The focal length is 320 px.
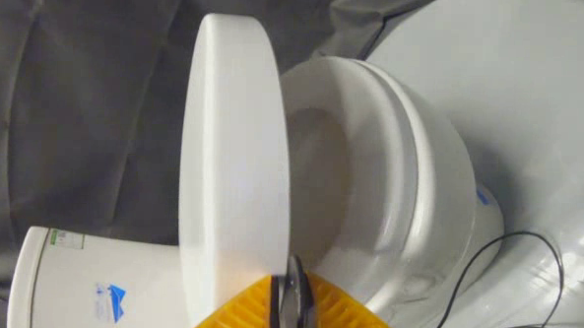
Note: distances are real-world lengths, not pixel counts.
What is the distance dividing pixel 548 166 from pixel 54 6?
1.20m

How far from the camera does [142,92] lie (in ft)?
2.78

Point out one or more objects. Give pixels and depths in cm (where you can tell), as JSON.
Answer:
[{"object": "tank", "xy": [91, 305], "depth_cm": 36.6}, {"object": "seat", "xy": [337, 168]}, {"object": "toilet lid", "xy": [233, 158]}, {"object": "thin black cable", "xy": [560, 281]}]

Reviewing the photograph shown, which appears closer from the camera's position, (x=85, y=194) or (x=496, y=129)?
(x=496, y=129)

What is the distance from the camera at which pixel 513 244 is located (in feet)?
1.39

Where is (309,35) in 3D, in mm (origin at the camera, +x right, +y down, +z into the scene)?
(59, -473, 947)

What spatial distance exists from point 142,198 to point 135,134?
279mm

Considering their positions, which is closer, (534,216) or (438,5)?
(534,216)

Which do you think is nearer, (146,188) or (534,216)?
(534,216)

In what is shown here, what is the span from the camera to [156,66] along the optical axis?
0.83m

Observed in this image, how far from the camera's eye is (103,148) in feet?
2.86

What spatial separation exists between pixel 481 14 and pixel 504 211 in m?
0.56

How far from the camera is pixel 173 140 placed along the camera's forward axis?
0.99 meters

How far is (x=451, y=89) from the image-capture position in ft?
2.17

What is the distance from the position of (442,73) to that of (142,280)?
2.724 ft

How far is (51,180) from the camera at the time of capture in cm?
81.1

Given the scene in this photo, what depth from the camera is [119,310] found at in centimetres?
38.8

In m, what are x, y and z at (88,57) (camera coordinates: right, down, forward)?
(-0.572, -0.337, 0.705)
